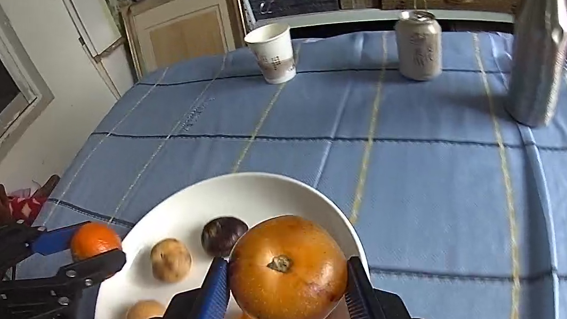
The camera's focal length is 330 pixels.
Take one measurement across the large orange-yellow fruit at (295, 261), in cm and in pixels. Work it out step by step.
True size ≈ 4.3 cm
Endpoints: (251, 317), (322, 228)
Size in pixels = √((322 − 251)² + (317 − 228)²) = 114 px
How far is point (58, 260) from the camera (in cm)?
37.7
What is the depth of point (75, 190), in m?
0.47
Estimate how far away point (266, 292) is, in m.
0.11
